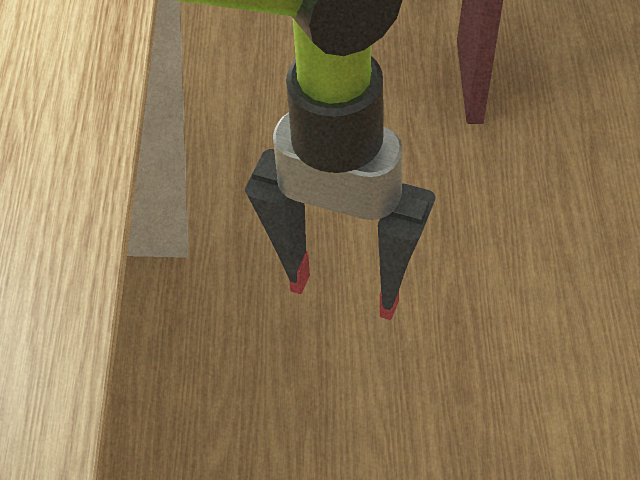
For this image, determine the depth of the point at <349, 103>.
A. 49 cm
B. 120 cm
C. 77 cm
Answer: C
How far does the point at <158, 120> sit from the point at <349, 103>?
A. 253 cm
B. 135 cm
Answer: B
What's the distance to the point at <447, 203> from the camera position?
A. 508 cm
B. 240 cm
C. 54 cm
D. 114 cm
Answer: B
